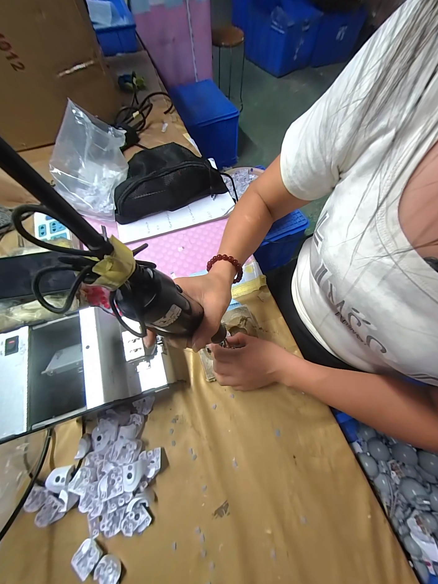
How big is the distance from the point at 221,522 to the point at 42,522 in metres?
0.263

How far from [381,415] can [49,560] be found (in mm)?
506

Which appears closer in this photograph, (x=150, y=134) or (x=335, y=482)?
(x=335, y=482)

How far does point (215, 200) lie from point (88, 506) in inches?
24.49

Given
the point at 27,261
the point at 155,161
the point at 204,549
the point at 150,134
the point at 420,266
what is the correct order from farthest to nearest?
the point at 150,134 > the point at 155,161 > the point at 27,261 > the point at 204,549 > the point at 420,266

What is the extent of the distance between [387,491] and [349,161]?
1.887 ft

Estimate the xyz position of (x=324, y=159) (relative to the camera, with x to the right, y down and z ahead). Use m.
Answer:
(0.115, -0.145, 0.223)

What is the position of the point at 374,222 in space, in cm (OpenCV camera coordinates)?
(14.1, -6.3, 18.6)

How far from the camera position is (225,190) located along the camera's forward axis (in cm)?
54.6

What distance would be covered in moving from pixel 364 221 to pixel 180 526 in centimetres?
46.9

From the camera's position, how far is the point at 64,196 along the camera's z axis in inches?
21.74

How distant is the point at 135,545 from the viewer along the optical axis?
0.296 metres

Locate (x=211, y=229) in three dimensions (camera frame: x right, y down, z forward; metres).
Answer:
(-0.019, -0.154, 0.503)

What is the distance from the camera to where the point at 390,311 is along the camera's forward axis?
187mm

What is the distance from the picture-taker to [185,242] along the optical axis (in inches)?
19.26

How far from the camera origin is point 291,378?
29.6cm

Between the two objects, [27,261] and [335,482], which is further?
[27,261]

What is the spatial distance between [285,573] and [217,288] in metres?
0.404

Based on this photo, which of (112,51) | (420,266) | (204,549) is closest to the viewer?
(420,266)

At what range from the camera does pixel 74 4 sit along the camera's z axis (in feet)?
1.692

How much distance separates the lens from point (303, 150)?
23.9cm

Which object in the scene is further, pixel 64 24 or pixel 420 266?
pixel 64 24

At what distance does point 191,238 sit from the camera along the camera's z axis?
49.2cm
